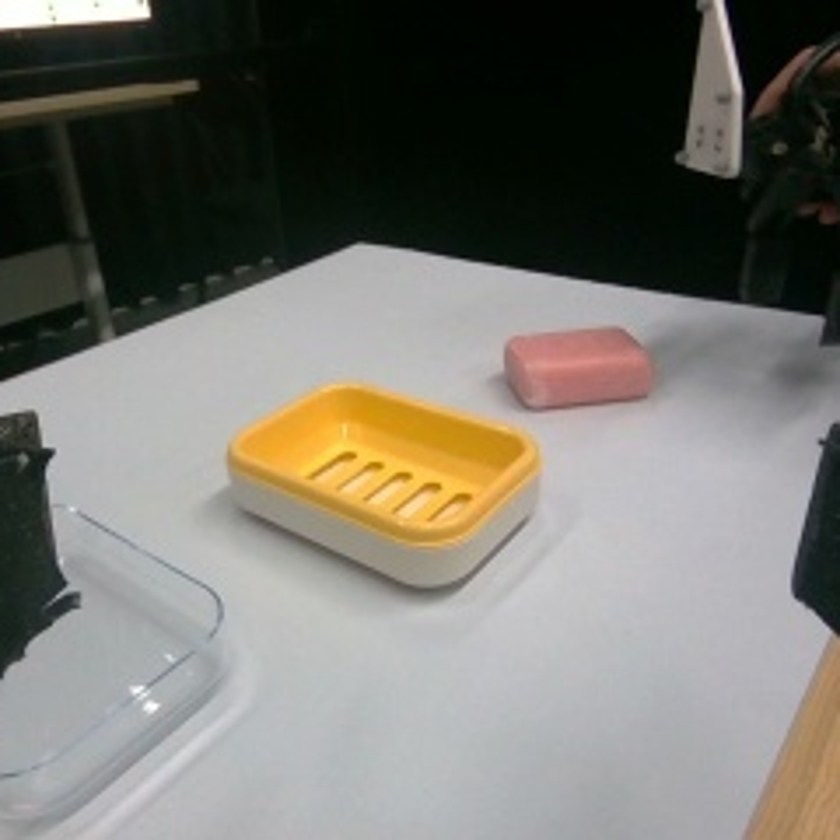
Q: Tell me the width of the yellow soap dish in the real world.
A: 13.7 centimeters
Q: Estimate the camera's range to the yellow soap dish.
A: 38.0 centimeters
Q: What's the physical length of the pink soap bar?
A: 7.8 centimeters
